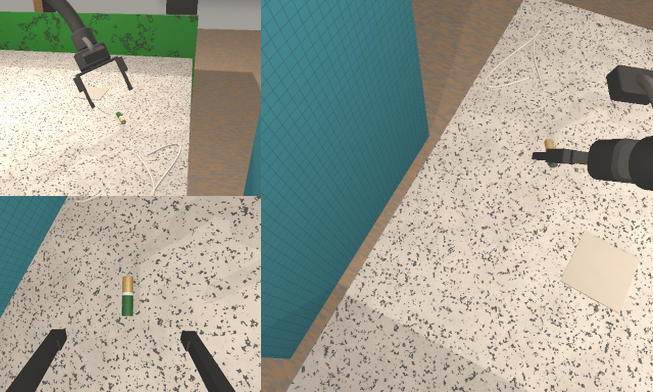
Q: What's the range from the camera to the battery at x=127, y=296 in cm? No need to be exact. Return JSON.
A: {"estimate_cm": 17}
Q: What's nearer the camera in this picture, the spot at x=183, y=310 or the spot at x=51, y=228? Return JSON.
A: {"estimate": "spot at x=183, y=310"}
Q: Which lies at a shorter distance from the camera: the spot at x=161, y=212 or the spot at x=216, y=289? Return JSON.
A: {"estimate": "spot at x=216, y=289"}
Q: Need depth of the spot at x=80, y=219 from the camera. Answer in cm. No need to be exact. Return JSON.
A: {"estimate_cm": 23}
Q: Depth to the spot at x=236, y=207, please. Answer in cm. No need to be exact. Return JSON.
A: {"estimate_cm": 16}
